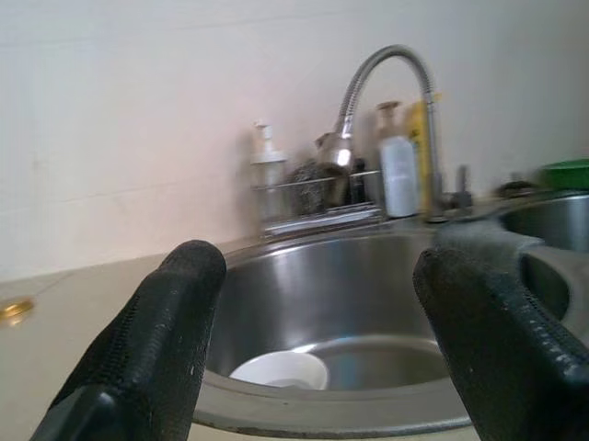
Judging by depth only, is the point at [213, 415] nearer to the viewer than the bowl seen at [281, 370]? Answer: Yes.
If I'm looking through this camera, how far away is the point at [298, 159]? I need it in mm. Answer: 659 millimetres.
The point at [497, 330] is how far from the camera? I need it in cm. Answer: 6.8 centimetres.
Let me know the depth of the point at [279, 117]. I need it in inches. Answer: 25.4 inches.
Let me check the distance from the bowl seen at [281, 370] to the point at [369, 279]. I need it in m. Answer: 0.192 metres.
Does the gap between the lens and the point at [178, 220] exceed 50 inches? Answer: No.
